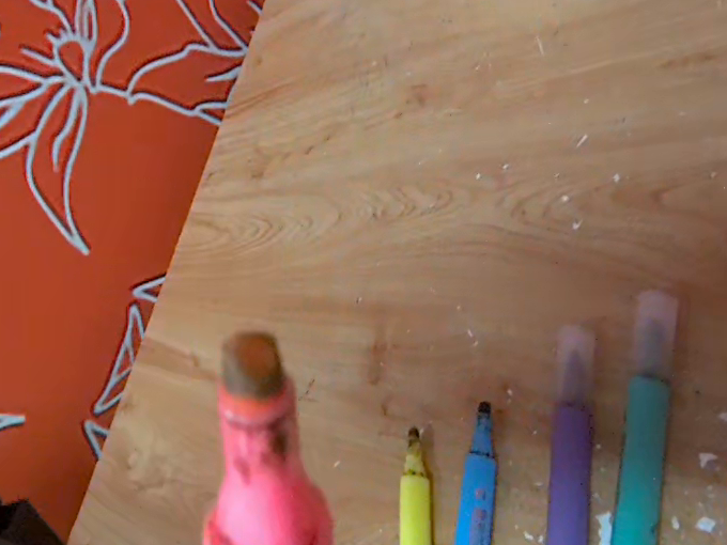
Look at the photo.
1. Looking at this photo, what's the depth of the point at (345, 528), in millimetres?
approximately 410mm
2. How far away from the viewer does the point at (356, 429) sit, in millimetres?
approximately 434mm
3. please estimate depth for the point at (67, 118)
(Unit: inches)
approximately 26.4in
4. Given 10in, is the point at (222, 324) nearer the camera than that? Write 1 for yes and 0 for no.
0
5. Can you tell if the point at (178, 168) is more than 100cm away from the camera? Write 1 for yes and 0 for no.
0
